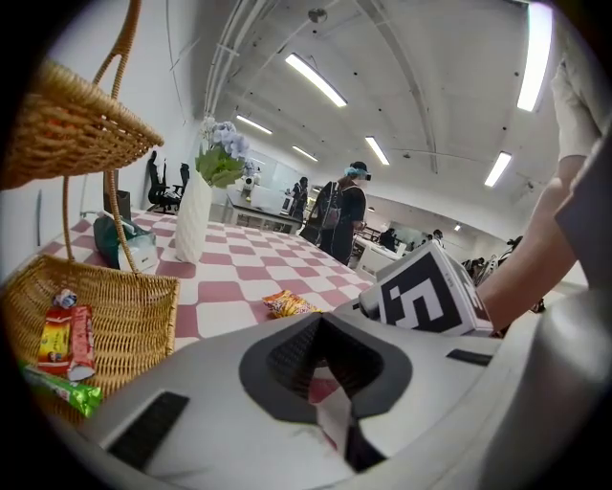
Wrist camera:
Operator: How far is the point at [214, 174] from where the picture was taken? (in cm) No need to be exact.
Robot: Roughly 26 centimeters from the viewpoint.
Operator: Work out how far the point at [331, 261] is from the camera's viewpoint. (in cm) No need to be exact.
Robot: About 66 centimeters.
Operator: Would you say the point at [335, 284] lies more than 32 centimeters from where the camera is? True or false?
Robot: True
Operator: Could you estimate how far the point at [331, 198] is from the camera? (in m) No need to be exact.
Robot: About 1.21 meters from the camera.
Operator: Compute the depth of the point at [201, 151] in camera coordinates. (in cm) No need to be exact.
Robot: Approximately 23 centimeters.
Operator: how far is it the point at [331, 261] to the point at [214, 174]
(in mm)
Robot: I get 553 millimeters.
